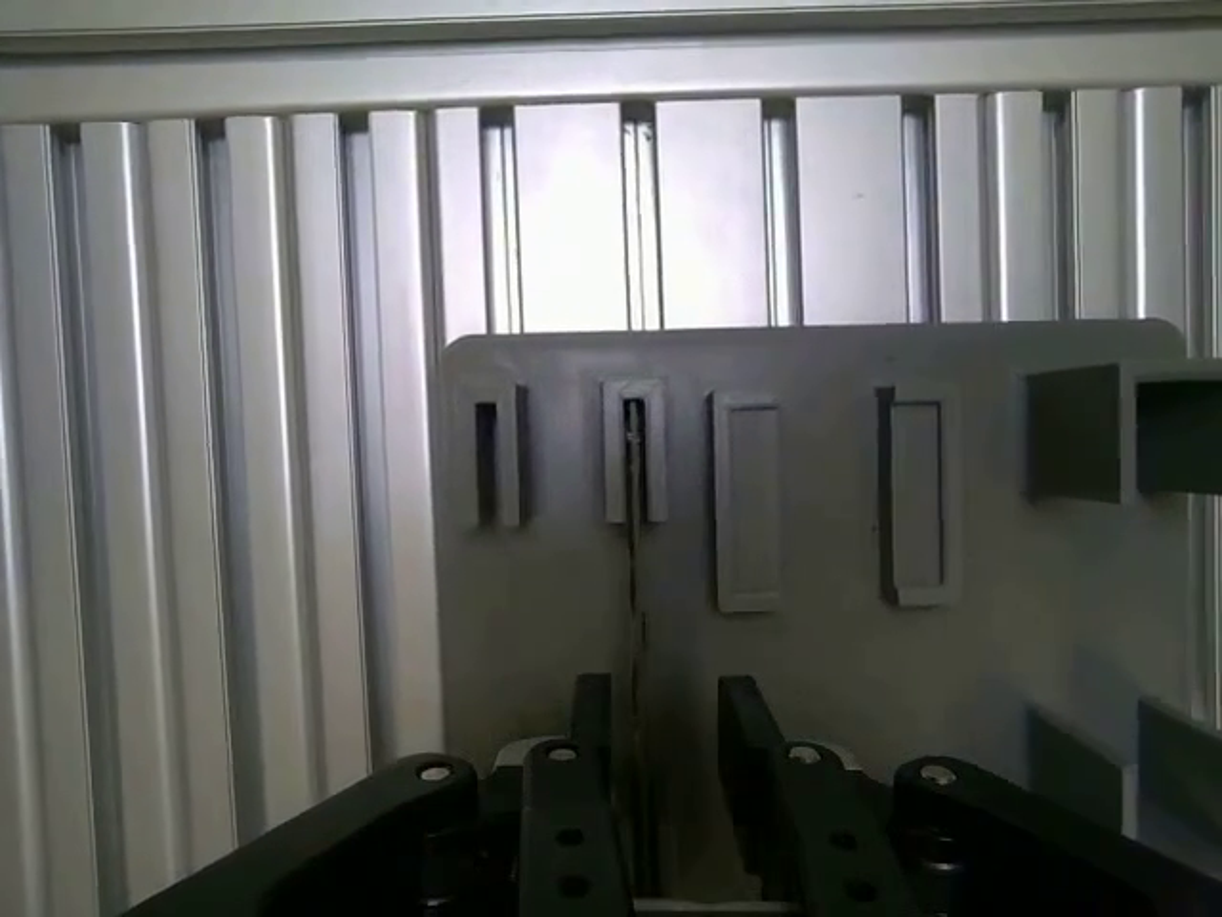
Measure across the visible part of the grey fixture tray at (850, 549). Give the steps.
Real size ≈ 20.9 cm
Edges: (441, 617), (1187, 601)
Size in the image = √((1187 - 441)² + (617 - 601)²) = 746 px
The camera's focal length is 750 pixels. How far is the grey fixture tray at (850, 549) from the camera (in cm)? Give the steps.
Depth = focal length × real size / size in the image = 750 × 20.9 / 746 = 21.0 cm
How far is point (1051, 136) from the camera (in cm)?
21.4
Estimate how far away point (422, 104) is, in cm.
21.0
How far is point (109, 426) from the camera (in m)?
0.210
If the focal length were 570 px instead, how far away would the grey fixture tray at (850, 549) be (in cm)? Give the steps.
Depth = focal length × real size / size in the image = 570 × 20.9 / 746 = 16.0 cm
